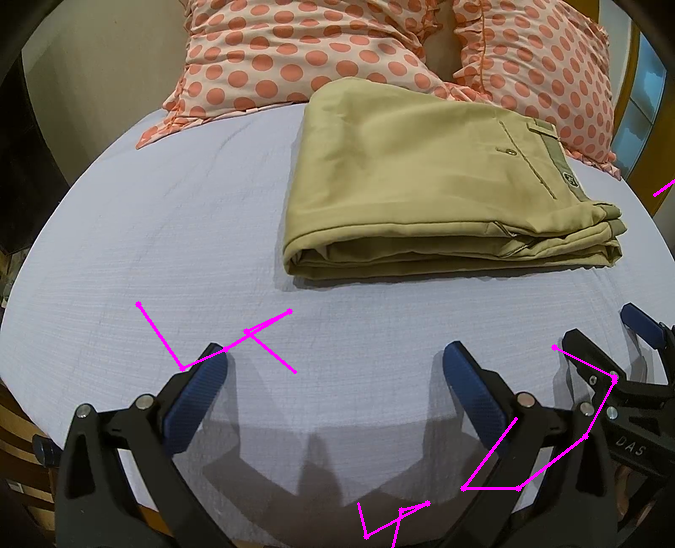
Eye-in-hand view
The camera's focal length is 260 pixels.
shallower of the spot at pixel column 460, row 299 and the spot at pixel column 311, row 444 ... The spot at pixel column 311, row 444.
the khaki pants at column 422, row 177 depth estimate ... 0.149 m.
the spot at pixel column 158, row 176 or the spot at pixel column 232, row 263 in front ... The spot at pixel column 232, row 263.
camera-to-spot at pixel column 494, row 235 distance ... 0.116 m.
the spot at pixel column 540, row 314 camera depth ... 0.124 m.
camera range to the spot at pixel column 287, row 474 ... 0.083 m.
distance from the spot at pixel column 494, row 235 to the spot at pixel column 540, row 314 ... 0.064 m.
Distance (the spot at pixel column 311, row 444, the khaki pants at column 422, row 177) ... 0.158 m.
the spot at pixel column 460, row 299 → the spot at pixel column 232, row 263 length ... 0.131 m.
